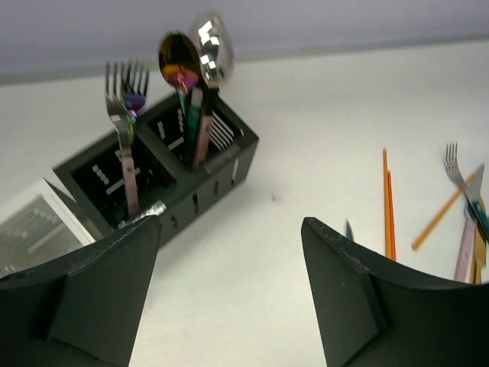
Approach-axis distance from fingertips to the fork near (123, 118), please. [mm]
157 millimetres
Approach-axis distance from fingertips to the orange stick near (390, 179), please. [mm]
231 millimetres
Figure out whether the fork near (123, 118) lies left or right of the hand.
left
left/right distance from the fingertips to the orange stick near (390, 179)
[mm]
241 millimetres right
